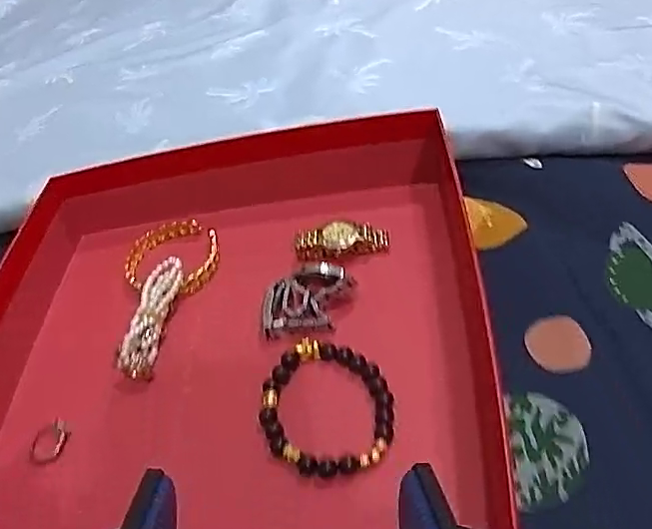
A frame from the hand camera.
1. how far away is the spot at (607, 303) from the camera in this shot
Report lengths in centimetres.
27.2 centimetres
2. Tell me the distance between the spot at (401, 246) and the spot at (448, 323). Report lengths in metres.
0.060 metres
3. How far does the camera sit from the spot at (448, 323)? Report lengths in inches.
11.0 inches
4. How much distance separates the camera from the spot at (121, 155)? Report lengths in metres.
0.389 metres
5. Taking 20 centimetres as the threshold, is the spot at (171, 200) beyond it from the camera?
yes
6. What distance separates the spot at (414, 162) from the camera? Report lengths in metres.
0.350 metres
